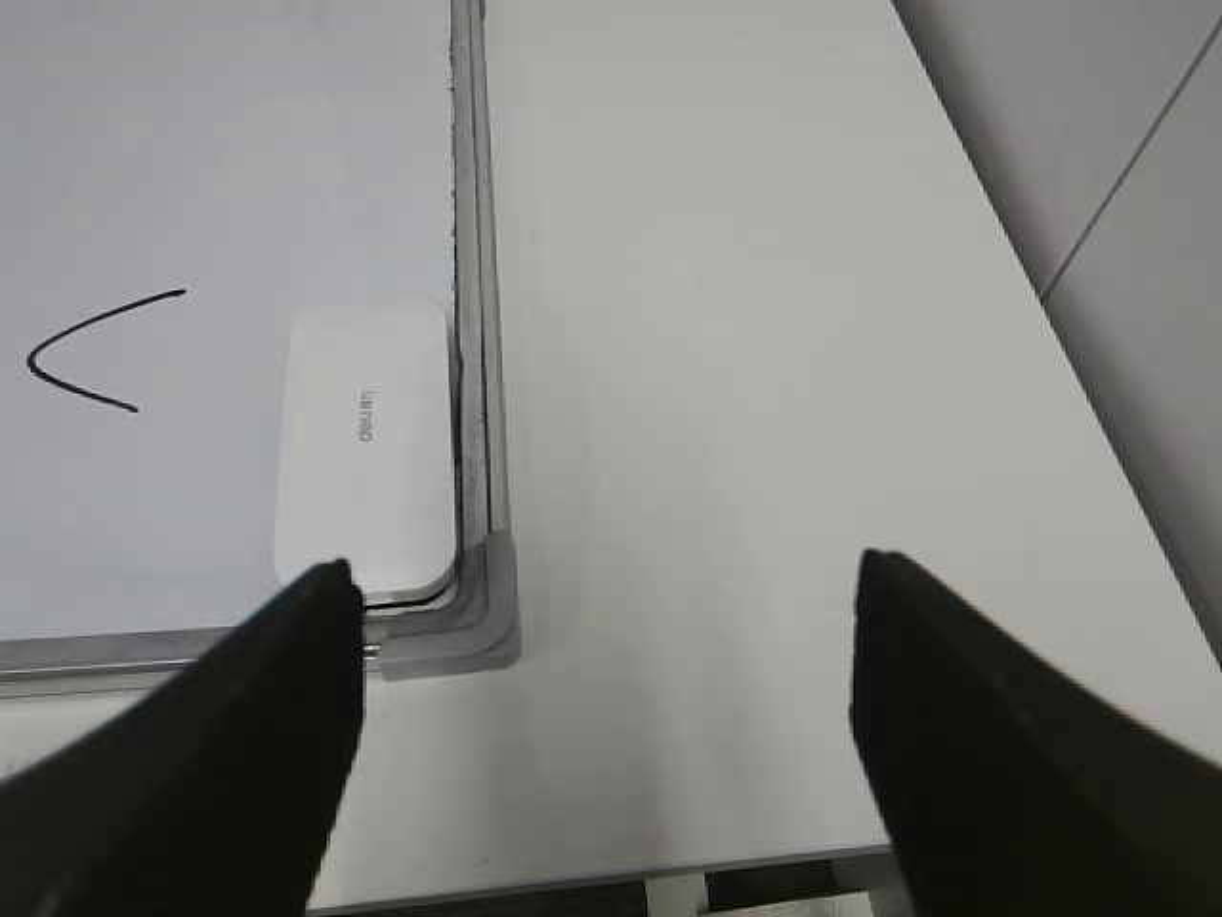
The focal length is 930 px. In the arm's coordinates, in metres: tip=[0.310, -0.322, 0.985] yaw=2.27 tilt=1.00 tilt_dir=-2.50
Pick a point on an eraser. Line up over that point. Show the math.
Eraser: pixel (365, 447)
Spot straight below the gripper: (538, 861)
Gap right in the image ≈ -0.066 m
Gap up in the image ≈ 0.131 m
Image right, in the arm's axes = (cos(yaw), sin(yaw)) = (cos(2.27), sin(2.27)) = (-0.644, 0.765)
Image up, in the arm's axes = (-sin(yaw), cos(yaw)) = (-0.765, -0.644)
Move = gap right × image right + gap up × image up = -0.066 × (-0.644, 0.765) + 0.131 × (-0.765, -0.644) = (-0.058, -0.135) m
New position = tip + move = (0.310, -0.322) + (-0.058, -0.135) = (0.252, -0.457) m
Distance to move = √((-0.058)² + (-0.135)²) = 0.147 m
Lined up to begin with (within 0.02 m)? 0.147 ≥ 0.02, so no
